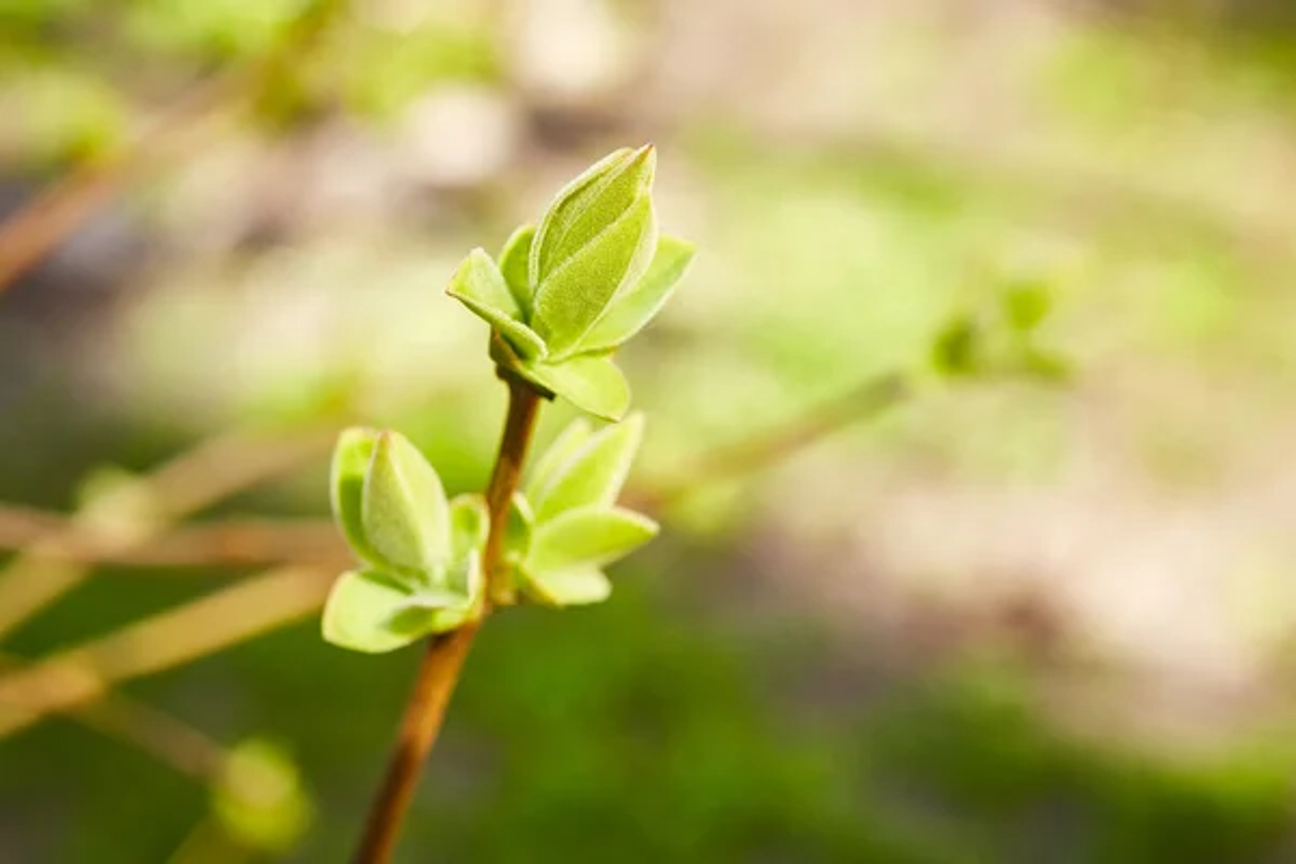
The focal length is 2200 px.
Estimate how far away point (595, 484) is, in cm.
23.9
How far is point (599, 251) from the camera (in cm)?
21.0
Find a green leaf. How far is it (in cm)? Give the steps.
Location: (595, 277)
Opposite edges: (543, 338), (651, 199)
Apparent size = √((651 − 543)² + (338 − 199)²) = 176 px
Physical size ≈ 1.7 cm
Depth = focal length × physical size ÷ apparent size = 2200 × 1.7 ÷ 176 = 21.2 cm
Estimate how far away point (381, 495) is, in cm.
22.7
